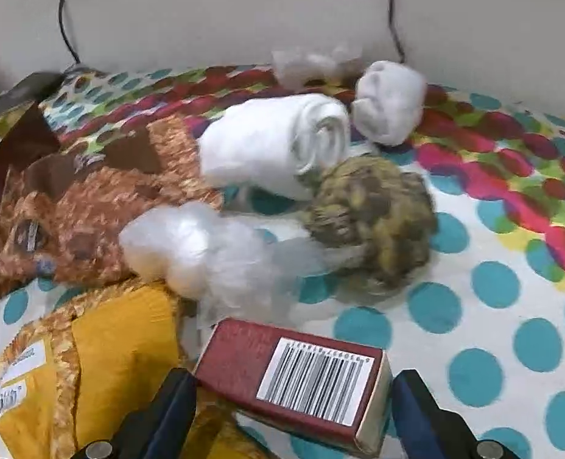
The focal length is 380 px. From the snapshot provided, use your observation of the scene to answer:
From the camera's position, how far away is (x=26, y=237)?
16.3cm

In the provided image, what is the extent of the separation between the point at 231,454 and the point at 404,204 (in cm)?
10.1

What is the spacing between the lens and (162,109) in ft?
0.99

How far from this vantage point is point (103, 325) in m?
0.14

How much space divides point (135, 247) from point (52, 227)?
6.8 centimetres

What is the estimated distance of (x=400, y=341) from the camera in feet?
0.46

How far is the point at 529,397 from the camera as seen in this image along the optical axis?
0.371 feet

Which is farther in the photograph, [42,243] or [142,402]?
[42,243]

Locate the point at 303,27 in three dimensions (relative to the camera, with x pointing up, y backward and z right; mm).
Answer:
(169, -279, 16)

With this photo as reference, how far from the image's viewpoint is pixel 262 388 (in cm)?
10.5

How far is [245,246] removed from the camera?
0.436 ft

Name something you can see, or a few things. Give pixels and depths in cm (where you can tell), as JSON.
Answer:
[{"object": "yellow plastic snack bag", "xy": [112, 372], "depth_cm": 11.3}, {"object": "crumpled clear plastic bag", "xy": [197, 250]}, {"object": "barcode", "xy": [307, 384], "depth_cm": 10.2}, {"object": "rolled white cloth", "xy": [276, 140], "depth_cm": 16.6}, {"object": "brown patterned snack bag", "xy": [81, 220], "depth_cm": 17.5}]

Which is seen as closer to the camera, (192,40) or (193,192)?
(193,192)

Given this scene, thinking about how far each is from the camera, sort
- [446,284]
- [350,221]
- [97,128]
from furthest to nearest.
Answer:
[97,128] > [446,284] > [350,221]

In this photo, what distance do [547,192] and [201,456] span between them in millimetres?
215

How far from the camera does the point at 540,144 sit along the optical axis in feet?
0.67

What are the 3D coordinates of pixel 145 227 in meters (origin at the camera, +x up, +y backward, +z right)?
(0.002, -0.146, -0.055)

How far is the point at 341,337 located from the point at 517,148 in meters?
0.17
